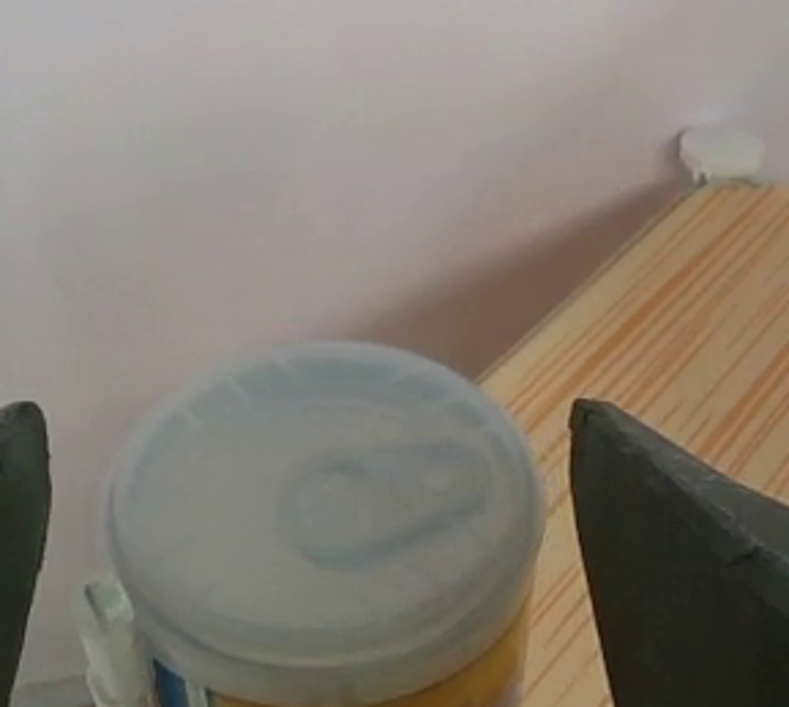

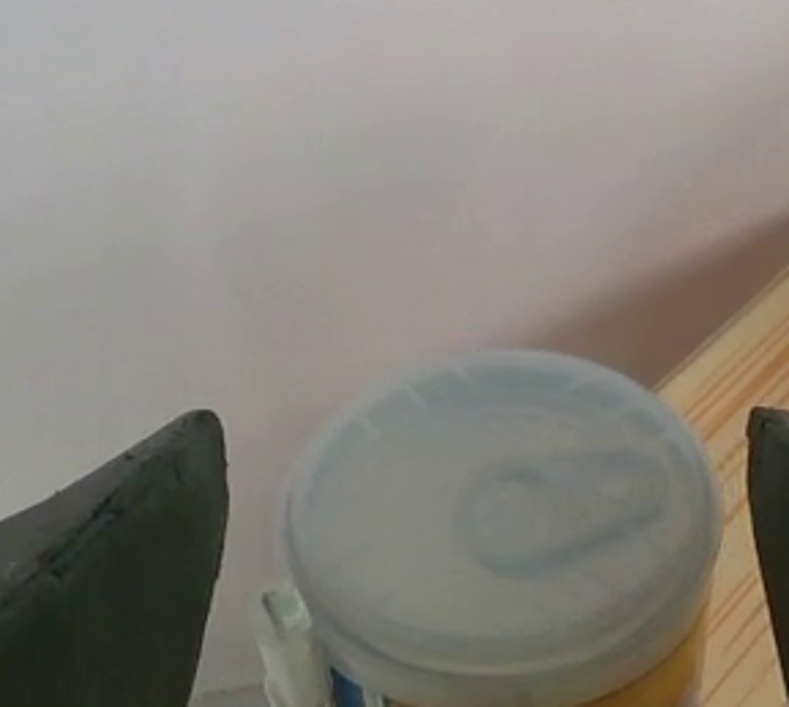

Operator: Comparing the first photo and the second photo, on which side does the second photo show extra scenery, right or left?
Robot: left
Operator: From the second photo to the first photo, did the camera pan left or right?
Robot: right
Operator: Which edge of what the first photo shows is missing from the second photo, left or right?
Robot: right
